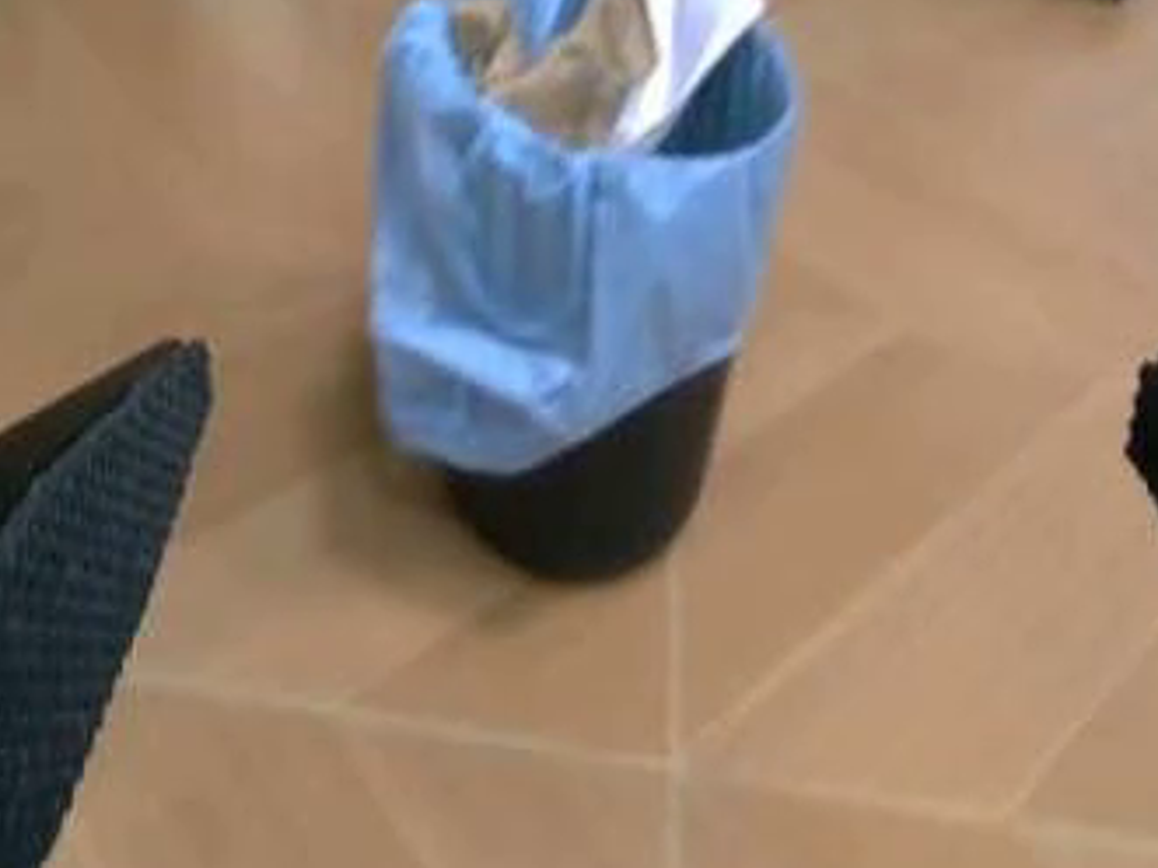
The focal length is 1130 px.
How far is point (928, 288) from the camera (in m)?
1.046
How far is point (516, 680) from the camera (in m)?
0.703
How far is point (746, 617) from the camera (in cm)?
75.8
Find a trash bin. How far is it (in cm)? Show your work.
Pixel: (561, 288)
Edges: (378, 223), (749, 311)
Size in pixels = sqrt((749 - 378)^2 + (311 - 223)^2) = 381 px
True size: about 21.9 cm
Distance = focal length * true size / size in pixels = 1130 * 21.9 / 381 = 65.0 cm
